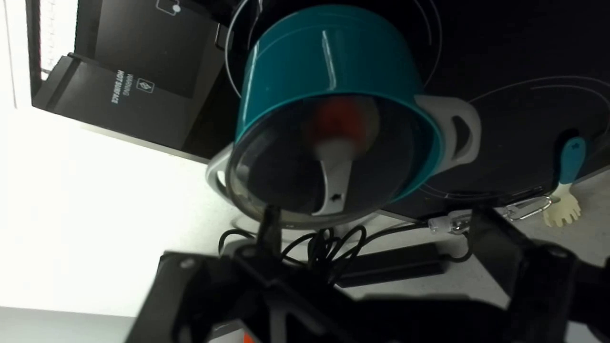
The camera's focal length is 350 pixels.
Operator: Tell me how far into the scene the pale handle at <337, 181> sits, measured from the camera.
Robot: 18.5 cm
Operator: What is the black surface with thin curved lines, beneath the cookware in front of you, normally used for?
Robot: Heating and cooking food
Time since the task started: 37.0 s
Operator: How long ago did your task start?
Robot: 37.0 seconds ago
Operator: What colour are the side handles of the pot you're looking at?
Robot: The pot's side handles are pale grey or off-white.
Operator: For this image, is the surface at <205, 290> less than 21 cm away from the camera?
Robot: yes
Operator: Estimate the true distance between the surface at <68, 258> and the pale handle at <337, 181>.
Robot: 51.0 cm
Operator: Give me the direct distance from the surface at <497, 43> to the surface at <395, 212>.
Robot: 23.7 cm
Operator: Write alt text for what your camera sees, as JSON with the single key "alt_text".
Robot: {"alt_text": "A teal pot with a clear lid on a black stovetop, seen from above a robot's dark gripper"}
